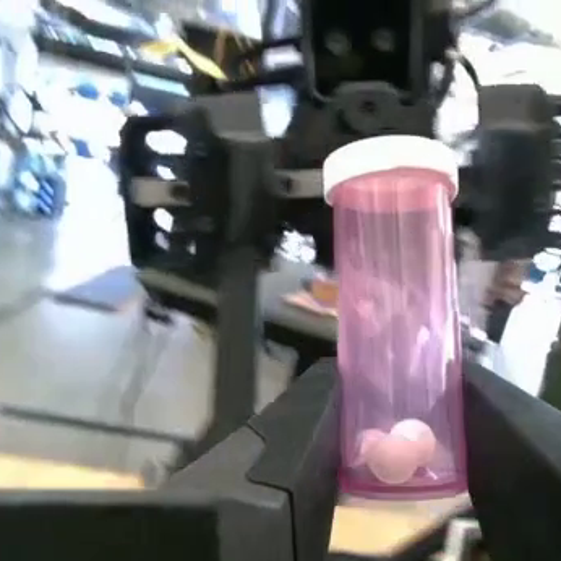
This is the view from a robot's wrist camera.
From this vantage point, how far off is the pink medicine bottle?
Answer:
The range from the camera to the pink medicine bottle is 10 cm.
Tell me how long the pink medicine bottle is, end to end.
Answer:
Measured along its longest side, the pink medicine bottle is about 7 cm.
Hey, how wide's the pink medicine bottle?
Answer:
To grasp the pink medicine bottle, the gripper must open about 2 cm.
